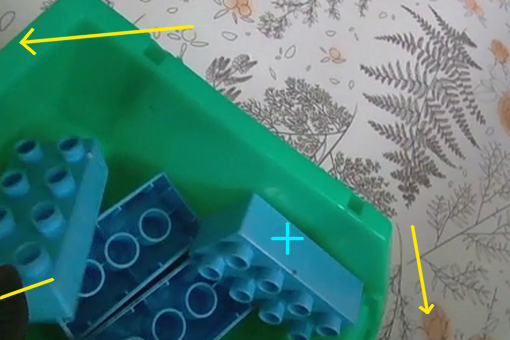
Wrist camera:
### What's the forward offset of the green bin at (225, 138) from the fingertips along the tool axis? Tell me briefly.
Close to 8.9 cm.

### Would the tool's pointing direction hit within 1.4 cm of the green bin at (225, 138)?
Nope.

